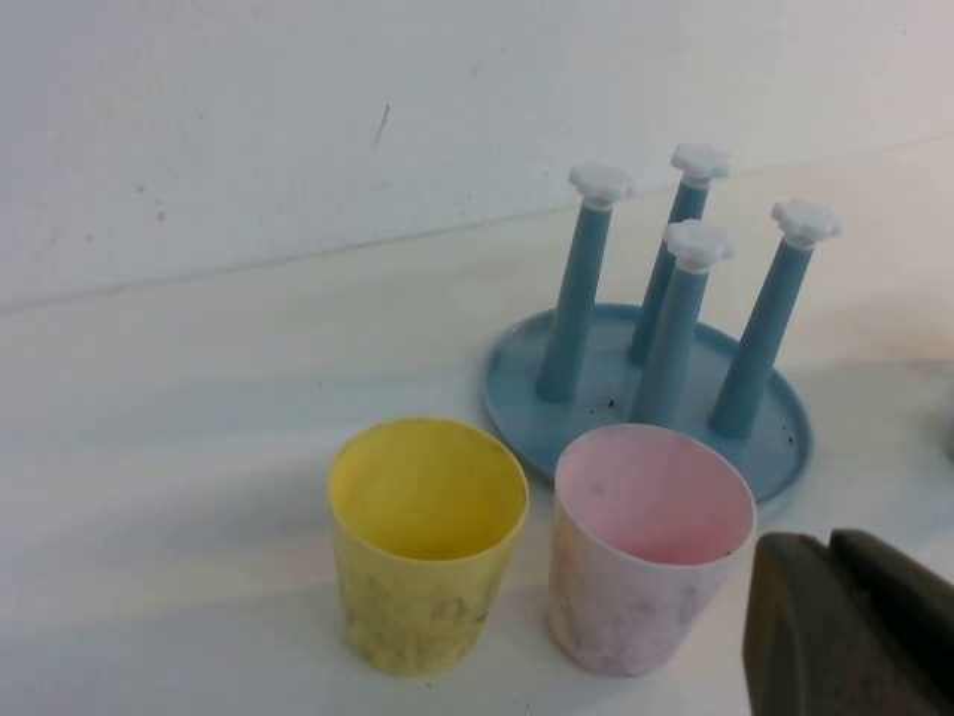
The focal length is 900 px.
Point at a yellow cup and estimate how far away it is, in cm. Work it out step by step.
Pixel: (428, 495)
Edge pixels: (421, 418), (445, 667)
Size in pixels = √((445 − 421)² + (667 − 418)²) = 250 px
Physical size ≈ 9.9 cm
Depth = focal length × physical size ÷ size in pixels = 900 × 9.9 ÷ 250 = 35.6 cm
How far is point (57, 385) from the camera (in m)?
0.47
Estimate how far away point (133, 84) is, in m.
0.48
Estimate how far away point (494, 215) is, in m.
0.66
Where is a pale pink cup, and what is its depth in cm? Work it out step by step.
Pixel: (653, 507)
Edge pixels: (644, 673), (660, 428)
Size in pixels = √((660 − 644)² + (673 − 428)²) = 246 px
Physical size ≈ 9.9 cm
Depth = focal length × physical size ÷ size in pixels = 900 × 9.9 ÷ 246 = 36.2 cm
